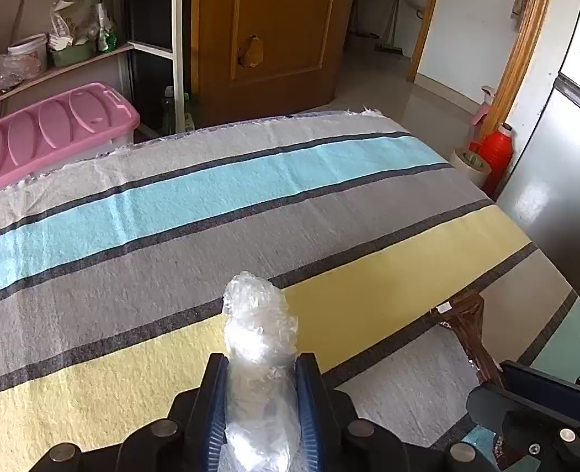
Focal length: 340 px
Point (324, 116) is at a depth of 28.8 cm.
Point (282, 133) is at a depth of 25.8 cm.
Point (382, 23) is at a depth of 292.3 cm.
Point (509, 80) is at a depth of 96.0 cm.
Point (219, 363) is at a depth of 10.4 cm.
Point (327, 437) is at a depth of 7.3 cm.
